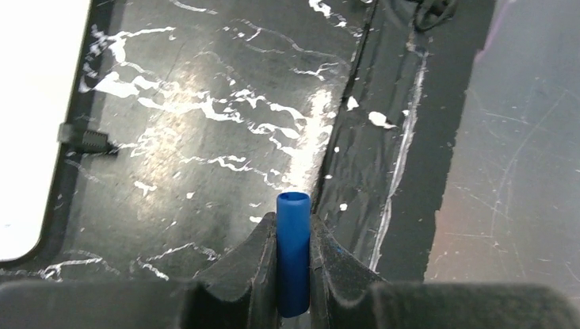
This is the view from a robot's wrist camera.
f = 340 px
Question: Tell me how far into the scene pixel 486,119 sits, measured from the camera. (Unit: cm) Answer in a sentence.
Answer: In this image, the depth of pixel 486,119 is roughly 35.0 cm.

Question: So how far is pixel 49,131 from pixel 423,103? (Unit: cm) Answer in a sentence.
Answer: The distance of pixel 49,131 from pixel 423,103 is about 31.4 cm.

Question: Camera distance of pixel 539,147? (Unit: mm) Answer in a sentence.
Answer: The range from the camera to pixel 539,147 is 361 mm.

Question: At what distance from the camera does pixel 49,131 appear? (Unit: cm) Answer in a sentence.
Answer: In this image, the depth of pixel 49,131 is roughly 23.4 cm.

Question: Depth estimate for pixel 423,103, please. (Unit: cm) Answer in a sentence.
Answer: Measured from the camera, pixel 423,103 is 33.6 cm away.

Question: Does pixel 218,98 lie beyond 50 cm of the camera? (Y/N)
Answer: N.

